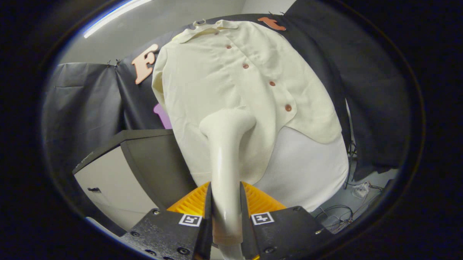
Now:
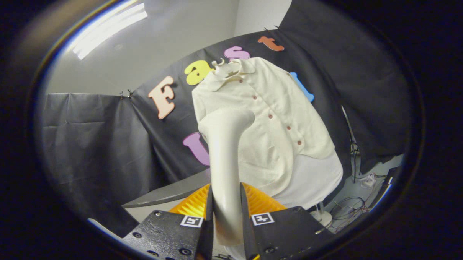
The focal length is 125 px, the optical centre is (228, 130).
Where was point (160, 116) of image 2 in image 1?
[137, 81]
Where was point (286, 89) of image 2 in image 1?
[274, 45]
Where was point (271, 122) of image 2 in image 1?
[245, 73]
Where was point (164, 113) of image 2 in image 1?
[141, 78]
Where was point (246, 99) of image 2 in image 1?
[217, 48]
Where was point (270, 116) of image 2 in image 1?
[245, 65]
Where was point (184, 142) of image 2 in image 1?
[154, 109]
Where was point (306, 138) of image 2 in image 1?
[300, 105]
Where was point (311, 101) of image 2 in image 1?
hidden
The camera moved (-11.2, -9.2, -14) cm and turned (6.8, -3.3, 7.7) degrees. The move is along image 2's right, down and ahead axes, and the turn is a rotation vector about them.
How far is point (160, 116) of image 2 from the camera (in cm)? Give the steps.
In image 1: (137, 81)
Lens distortion: too large to triangulate
Estimated depth: about 83.3 cm
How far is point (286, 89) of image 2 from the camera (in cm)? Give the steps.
In image 1: (274, 45)
Lens distortion: too large to triangulate
Estimated depth: about 43.9 cm
